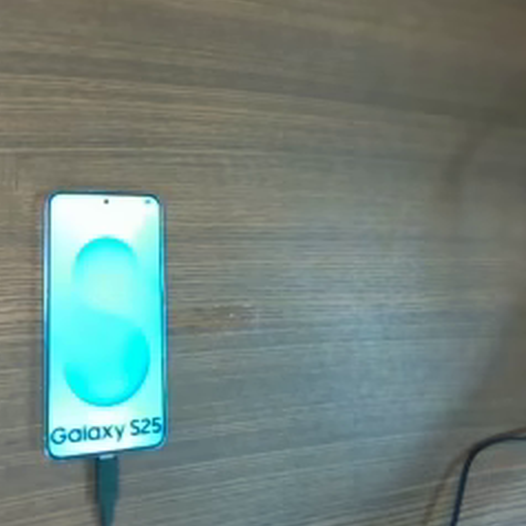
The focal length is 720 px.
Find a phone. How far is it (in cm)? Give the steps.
Location: (107, 312)
Edges: (102, 192), (107, 450)
Apparent span = √((107 − 102)² + (450 − 192)²) = 258 px
Real span ≈ 14.4 cm
Distance = focal length × real span ÷ apparent span = 720 × 14.4 ÷ 258 = 40.2 cm
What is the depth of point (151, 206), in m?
0.433
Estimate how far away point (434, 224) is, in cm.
54.0
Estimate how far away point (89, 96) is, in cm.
43.3
